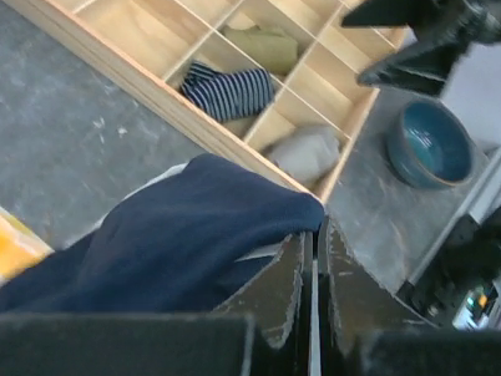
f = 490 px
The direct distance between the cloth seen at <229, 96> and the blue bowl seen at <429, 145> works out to 0.334m.
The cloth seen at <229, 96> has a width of 0.053m.
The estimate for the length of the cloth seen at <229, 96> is 0.104m.
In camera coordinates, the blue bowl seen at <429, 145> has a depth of 0.742m.
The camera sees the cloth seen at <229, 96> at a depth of 0.545m.
